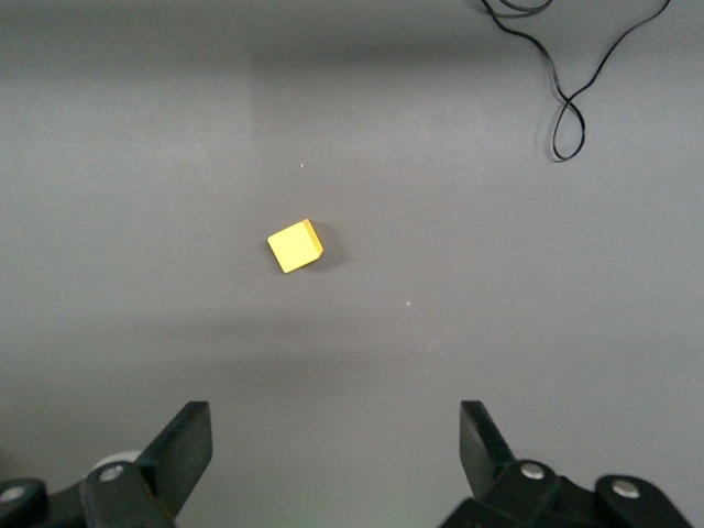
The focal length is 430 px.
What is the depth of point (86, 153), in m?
0.567
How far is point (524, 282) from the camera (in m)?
0.581
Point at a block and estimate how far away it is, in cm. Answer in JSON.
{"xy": [297, 246], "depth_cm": 53.4}
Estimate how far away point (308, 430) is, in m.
0.631
